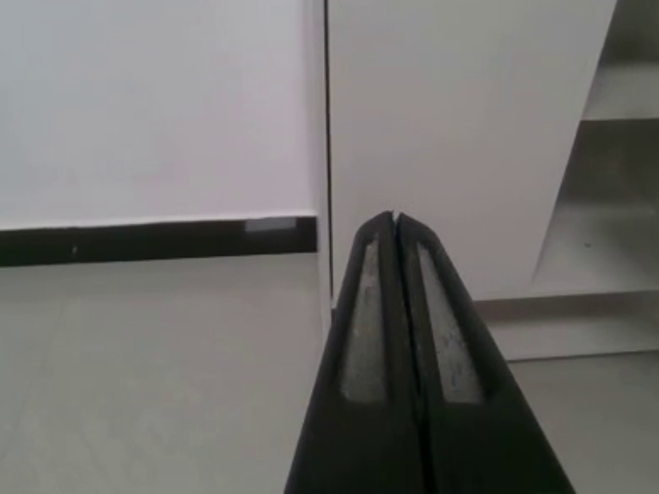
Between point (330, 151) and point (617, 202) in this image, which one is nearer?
point (330, 151)

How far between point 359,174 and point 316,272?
39.1 centimetres

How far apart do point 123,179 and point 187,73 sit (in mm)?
215

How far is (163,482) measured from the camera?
71.2 cm

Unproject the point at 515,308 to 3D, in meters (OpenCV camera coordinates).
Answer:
(0.298, 0.099, 0.880)

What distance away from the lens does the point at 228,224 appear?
3.185 feet

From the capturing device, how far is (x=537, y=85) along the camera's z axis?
1.821ft

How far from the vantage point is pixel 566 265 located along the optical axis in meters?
0.798

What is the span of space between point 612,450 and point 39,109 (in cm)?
96.4

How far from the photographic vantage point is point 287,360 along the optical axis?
33.50 inches

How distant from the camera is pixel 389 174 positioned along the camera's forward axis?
606 mm

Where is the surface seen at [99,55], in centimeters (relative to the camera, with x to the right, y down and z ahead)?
(-32.6, -27.1, 79.2)

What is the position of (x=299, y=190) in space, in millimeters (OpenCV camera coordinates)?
(-53, -95, 950)

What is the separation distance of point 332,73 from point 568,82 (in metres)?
0.242

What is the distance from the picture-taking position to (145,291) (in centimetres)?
95.1

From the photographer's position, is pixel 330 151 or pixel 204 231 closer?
pixel 330 151

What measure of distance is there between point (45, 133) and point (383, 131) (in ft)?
1.860

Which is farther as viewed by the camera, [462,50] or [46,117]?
[46,117]

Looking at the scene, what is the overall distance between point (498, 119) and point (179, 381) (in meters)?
0.579

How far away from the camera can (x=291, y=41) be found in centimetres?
78.3

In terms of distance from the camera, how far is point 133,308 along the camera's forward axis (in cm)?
92.3
